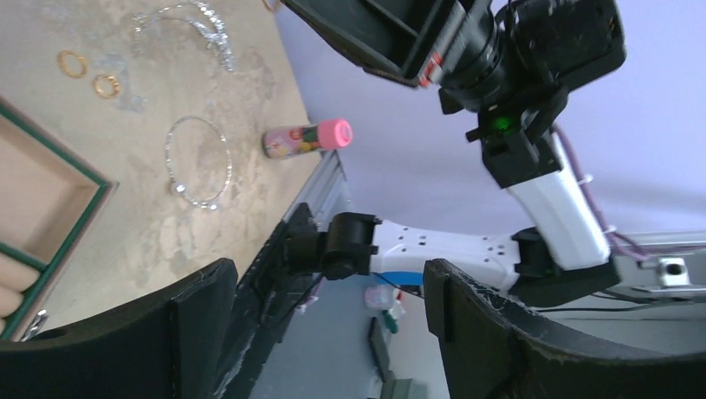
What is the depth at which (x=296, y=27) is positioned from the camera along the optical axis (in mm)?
677

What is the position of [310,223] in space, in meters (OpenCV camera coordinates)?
(-0.075, 0.043, 0.658)

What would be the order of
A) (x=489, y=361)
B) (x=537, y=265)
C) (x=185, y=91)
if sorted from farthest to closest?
(x=537, y=265)
(x=185, y=91)
(x=489, y=361)

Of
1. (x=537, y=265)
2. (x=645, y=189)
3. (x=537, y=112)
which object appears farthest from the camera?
(x=645, y=189)

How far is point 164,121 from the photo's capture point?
392mm

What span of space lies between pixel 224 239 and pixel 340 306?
0.37 m

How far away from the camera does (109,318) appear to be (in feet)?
0.27

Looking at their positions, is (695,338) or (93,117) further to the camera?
(695,338)

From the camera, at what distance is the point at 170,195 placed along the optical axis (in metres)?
0.39

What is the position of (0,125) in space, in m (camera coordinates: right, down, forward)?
(-0.207, -0.044, 0.218)

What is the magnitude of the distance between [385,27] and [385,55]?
1.5 cm

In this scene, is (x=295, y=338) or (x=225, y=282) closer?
(x=225, y=282)

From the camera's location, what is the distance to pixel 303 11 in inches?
7.15

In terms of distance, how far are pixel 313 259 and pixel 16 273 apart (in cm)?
36.3

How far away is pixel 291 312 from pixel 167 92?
0.34 m

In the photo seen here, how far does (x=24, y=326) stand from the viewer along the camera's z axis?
0.21 meters

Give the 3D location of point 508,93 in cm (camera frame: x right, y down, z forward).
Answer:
(12.2, -8.3, 29.0)

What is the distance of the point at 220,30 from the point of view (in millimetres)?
492

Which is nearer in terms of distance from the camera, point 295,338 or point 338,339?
point 295,338

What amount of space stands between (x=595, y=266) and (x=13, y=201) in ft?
1.72

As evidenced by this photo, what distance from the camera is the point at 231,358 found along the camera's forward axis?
0.45 meters

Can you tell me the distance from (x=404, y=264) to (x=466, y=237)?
93 millimetres

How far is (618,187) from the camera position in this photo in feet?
2.25
